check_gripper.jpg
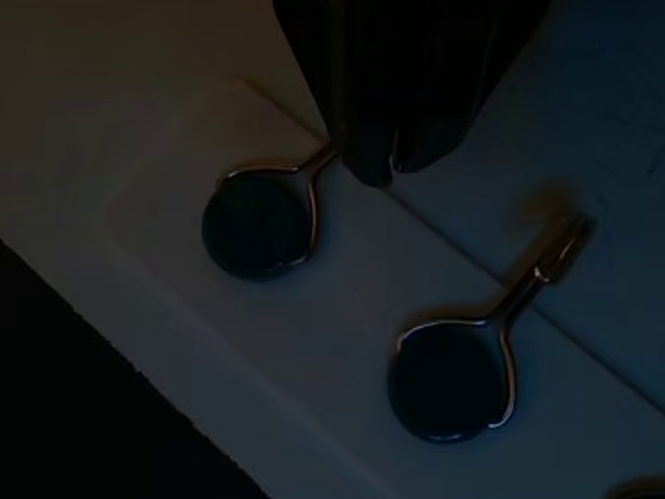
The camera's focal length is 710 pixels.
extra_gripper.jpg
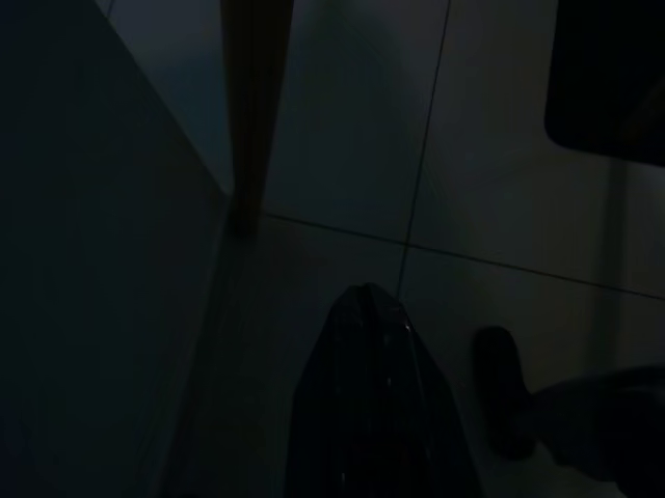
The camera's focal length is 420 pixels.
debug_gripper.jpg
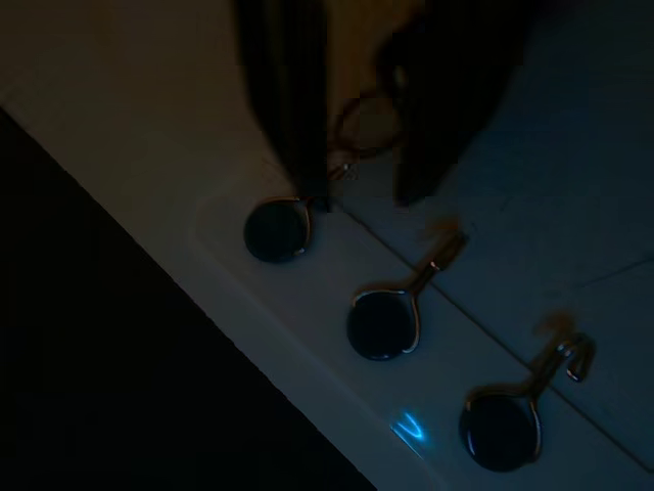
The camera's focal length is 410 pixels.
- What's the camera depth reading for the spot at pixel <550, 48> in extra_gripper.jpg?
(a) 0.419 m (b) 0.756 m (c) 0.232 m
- b
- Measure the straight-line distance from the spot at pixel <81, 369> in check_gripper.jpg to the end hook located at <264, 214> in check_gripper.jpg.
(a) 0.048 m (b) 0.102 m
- a
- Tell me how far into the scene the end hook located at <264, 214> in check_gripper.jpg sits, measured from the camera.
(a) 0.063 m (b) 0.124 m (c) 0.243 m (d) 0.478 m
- b
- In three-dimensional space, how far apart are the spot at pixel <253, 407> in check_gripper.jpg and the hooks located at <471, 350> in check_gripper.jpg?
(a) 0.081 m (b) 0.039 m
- b
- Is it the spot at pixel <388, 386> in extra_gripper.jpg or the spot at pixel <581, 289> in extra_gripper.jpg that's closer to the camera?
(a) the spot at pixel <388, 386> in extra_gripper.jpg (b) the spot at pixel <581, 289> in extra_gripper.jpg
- a
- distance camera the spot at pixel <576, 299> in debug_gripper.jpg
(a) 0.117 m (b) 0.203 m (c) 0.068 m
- a
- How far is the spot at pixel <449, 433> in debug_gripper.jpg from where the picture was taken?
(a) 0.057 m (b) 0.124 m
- b
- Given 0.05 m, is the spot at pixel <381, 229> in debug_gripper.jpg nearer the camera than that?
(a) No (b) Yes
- a
